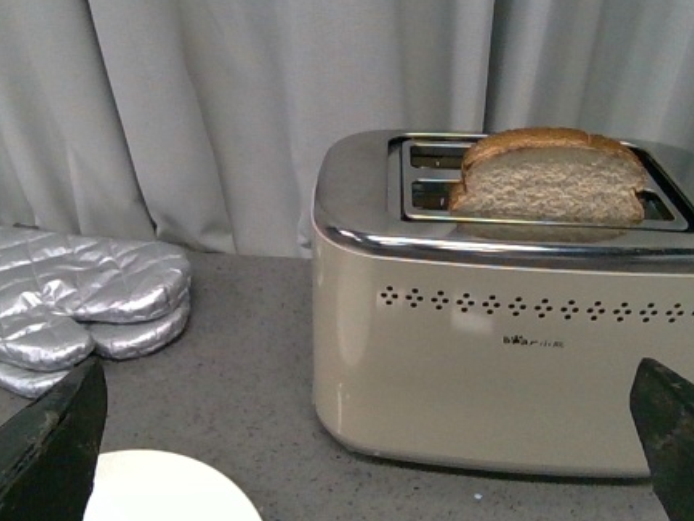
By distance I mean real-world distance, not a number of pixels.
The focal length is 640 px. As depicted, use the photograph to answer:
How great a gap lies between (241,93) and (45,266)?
0.765 feet

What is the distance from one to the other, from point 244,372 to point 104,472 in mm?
130

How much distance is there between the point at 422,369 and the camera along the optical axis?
371 millimetres

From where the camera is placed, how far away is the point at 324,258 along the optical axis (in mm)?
354

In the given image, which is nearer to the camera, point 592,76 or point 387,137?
point 387,137

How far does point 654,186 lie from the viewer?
38.0cm

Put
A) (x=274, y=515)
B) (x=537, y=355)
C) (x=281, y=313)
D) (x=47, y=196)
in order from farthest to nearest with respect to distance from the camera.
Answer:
(x=47, y=196)
(x=281, y=313)
(x=274, y=515)
(x=537, y=355)

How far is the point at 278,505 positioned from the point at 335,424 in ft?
0.20

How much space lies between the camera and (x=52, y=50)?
51.7cm

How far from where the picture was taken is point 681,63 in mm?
519

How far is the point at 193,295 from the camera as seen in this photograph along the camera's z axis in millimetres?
578

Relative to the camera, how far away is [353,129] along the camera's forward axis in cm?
55.0

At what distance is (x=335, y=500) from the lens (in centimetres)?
40.7

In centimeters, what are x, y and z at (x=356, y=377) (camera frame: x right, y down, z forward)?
(0.5, 6.9, 38.3)

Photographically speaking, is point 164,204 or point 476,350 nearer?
point 476,350

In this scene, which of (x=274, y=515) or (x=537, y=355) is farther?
(x=274, y=515)

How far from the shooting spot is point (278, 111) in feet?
1.87

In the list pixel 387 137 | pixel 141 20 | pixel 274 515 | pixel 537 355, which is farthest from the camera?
pixel 141 20

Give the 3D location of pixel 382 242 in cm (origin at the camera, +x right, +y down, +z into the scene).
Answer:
(1.8, -0.9, 32.8)

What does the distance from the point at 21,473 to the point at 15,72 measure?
0.58 meters

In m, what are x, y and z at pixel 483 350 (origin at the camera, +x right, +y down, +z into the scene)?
(0.074, 0.049, 0.358)

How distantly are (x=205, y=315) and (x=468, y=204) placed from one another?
294 millimetres

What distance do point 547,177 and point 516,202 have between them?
0.066 ft
